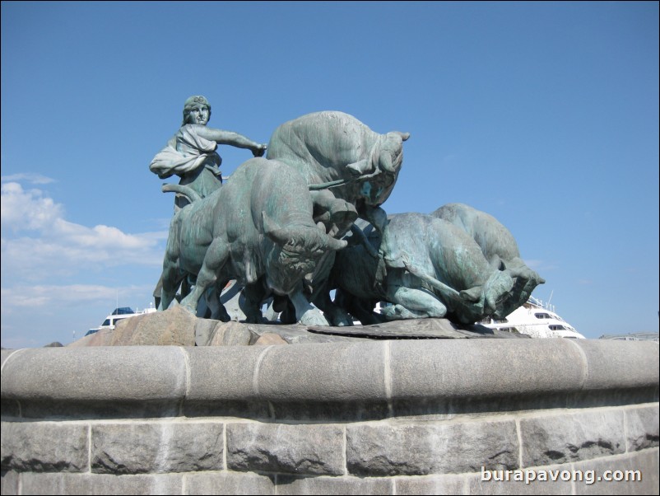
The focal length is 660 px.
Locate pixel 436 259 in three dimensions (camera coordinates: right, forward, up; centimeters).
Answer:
(102, 629, -11)

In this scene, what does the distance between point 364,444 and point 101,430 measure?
1624mm

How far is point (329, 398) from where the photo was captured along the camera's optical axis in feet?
12.1

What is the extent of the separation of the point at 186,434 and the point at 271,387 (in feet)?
2.12

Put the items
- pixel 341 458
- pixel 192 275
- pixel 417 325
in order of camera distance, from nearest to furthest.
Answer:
pixel 341 458
pixel 417 325
pixel 192 275

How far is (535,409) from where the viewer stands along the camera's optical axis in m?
3.94

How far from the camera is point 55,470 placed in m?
4.05

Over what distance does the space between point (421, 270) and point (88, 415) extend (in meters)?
3.34

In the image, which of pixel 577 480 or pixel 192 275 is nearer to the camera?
pixel 577 480

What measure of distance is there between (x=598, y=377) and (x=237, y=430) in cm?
227

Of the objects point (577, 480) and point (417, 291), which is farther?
point (417, 291)

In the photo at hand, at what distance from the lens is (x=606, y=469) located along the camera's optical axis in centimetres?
409

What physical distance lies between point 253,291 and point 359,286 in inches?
42.6

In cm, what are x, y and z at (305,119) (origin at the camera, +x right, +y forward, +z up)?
(-24, 643, 126)

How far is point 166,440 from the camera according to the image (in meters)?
3.97

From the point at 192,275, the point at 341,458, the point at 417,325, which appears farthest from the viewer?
the point at 192,275

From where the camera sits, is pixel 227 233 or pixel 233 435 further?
pixel 227 233

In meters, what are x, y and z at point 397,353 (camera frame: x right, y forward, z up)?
(0.37, 3.62, -0.58)

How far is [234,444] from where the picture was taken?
13.2ft

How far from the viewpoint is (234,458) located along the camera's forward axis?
13.2 feet

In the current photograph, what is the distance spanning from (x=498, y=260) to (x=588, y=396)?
2.42 m

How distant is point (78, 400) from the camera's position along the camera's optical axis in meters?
3.99

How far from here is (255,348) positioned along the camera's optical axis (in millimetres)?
4059
